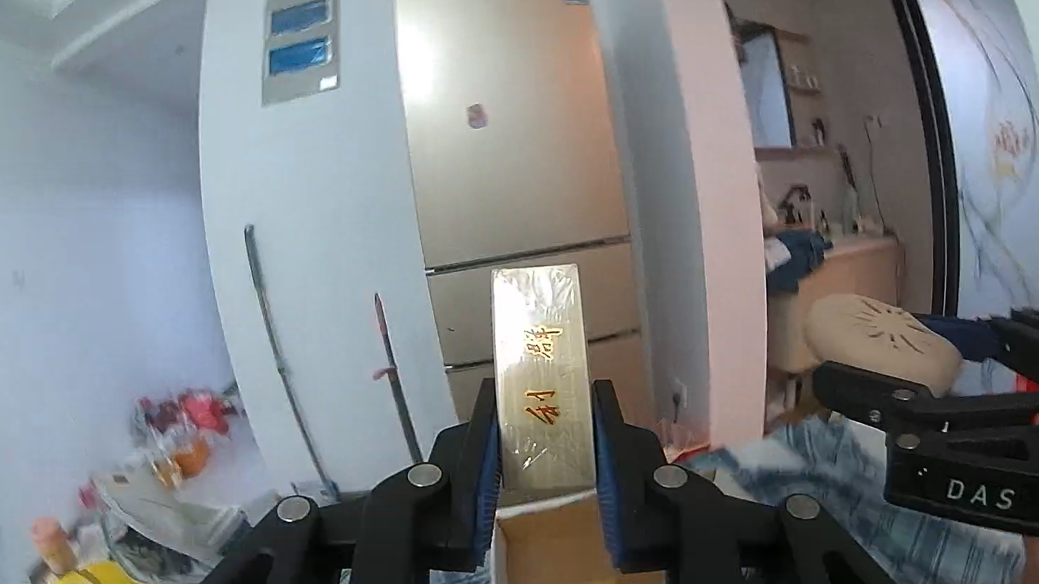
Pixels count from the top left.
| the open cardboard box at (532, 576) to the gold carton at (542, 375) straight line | 34.4 centimetres. |
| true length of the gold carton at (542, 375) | 5.6 centimetres. |
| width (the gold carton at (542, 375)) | 2.2 centimetres. |
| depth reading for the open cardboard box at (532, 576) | 33.7 centimetres. |
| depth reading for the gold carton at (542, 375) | 10.2 centimetres. |
